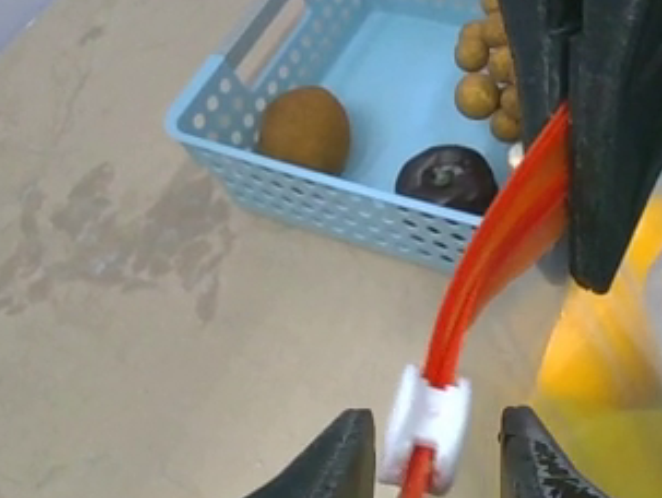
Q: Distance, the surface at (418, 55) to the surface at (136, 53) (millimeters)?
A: about 233mm
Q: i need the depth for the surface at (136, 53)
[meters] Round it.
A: about 0.70m
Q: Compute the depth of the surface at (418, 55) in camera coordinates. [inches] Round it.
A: about 24in
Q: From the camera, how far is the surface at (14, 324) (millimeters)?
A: about 582mm
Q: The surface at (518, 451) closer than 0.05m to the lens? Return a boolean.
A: false
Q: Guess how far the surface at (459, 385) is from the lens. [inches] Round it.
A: about 5in
